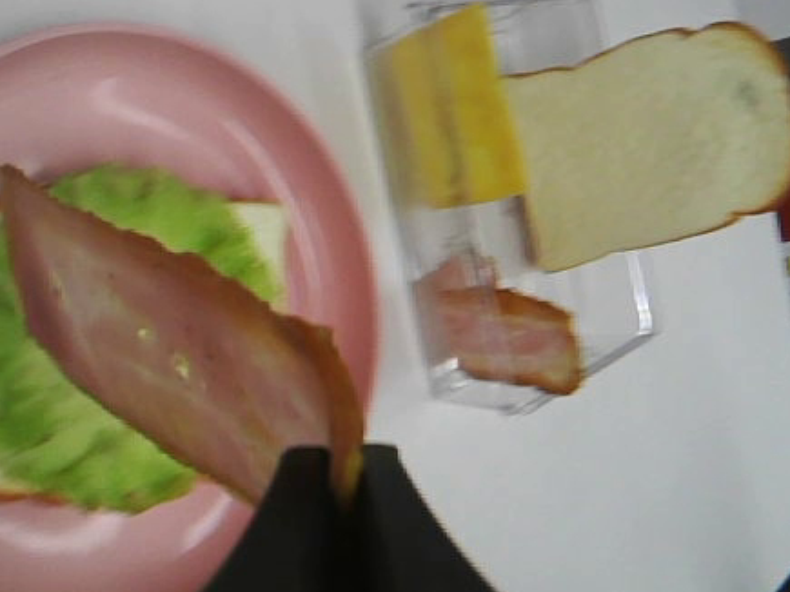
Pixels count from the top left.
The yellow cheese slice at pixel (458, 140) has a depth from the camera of 391 millimeters.
